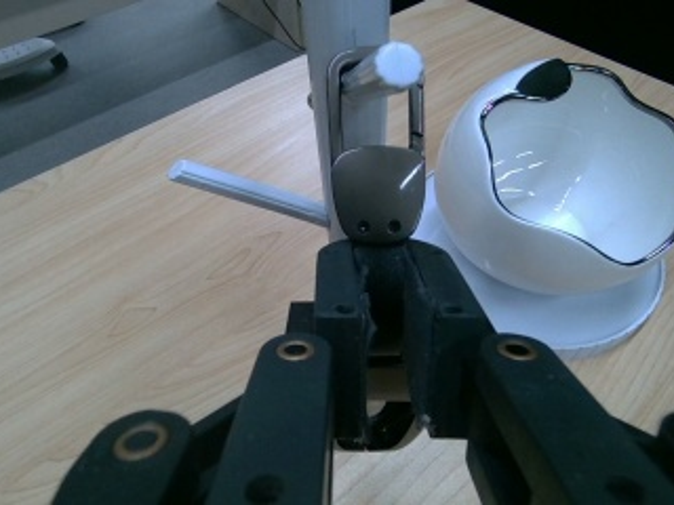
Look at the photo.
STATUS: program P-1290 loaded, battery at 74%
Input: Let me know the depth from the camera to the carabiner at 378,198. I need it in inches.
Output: 3.9 inches.
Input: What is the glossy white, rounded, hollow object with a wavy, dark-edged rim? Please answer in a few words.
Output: A bowl-like container
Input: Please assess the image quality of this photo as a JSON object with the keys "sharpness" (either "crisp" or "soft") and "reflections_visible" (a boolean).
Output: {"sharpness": "soft", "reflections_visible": true}
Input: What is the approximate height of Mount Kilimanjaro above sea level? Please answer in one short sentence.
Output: Mount Kilimanjaro rises approximately 5,895 metres above sea level.
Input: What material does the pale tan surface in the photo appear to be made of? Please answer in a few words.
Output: Wood or wood laminate
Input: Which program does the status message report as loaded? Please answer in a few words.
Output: P-1290
